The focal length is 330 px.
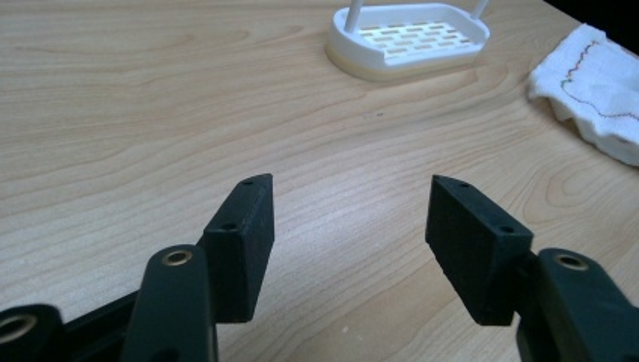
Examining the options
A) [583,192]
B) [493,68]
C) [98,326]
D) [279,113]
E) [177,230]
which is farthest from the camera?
[493,68]

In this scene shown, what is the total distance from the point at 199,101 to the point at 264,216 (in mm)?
132

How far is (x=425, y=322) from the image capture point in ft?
0.470

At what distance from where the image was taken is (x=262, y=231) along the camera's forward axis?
88mm

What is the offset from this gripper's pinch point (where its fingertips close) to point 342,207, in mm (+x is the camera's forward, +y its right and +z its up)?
(58, 2, -6)

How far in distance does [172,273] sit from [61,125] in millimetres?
150

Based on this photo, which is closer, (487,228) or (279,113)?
(487,228)

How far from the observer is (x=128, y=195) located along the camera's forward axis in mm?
147

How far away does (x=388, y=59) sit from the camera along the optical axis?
0.805ft

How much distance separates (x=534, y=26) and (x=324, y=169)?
1.358ft

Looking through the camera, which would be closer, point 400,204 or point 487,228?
point 487,228

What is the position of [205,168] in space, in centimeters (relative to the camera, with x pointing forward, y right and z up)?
(16.6, -5.8, 0.7)

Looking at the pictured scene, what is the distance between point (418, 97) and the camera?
0.252m

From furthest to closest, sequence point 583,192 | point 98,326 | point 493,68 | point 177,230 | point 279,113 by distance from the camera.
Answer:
point 493,68 > point 583,192 > point 279,113 > point 177,230 > point 98,326

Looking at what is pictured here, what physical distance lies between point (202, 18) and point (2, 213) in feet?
0.617

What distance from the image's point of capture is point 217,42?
236 millimetres

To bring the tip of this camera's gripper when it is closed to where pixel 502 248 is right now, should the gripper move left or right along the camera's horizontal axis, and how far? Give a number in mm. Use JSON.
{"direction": "right", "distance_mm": 29}

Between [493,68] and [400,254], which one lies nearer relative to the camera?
[400,254]

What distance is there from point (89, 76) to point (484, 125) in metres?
0.267

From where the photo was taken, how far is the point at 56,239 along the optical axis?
129 millimetres

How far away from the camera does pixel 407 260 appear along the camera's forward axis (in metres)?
0.161

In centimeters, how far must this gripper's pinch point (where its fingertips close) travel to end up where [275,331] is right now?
5.9

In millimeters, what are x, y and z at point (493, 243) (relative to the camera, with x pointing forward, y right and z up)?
(69, 37, -13)

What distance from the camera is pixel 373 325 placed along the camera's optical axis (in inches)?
5.41

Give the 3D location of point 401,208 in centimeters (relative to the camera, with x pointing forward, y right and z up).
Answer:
(18.0, 4.5, -1.5)

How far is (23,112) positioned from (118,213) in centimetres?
8.0

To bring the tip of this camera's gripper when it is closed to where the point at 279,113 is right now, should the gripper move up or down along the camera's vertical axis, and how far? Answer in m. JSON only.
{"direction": "up", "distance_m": 0.049}
